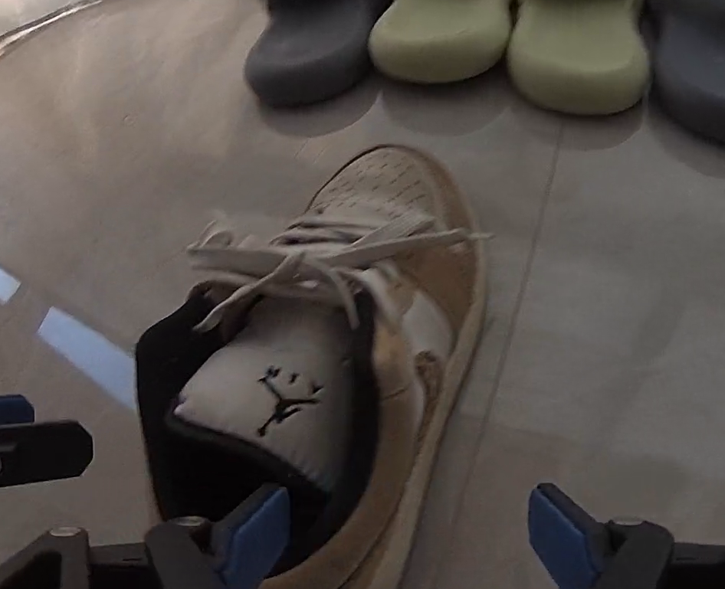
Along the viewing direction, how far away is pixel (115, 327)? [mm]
It's roughly 330 millimetres from the lens.
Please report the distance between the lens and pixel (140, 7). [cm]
65.1 centimetres, roughly.
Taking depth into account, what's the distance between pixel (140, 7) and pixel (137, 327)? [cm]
The distance is about 54.1 centimetres.
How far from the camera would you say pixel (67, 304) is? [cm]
That's 35.3 centimetres.
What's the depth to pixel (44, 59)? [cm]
Estimated at 65.0 centimetres.
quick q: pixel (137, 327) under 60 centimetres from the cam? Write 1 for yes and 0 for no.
1
